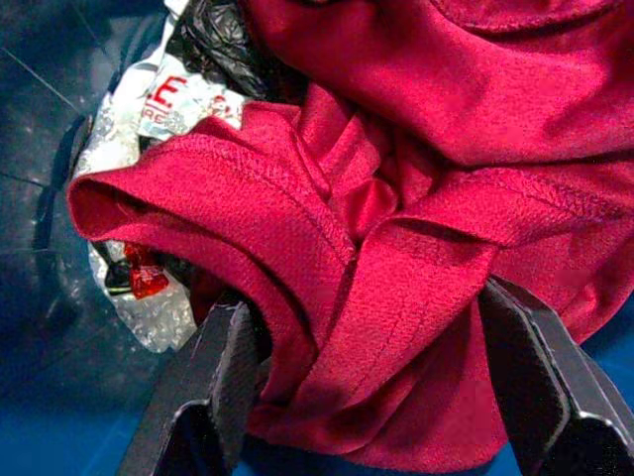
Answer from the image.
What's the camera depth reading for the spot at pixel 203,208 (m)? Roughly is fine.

0.09

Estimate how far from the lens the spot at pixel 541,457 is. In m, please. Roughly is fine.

0.08

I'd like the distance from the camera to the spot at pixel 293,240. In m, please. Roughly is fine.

0.09

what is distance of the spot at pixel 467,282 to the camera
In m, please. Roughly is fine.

0.10

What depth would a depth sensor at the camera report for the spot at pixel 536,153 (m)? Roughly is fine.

0.10

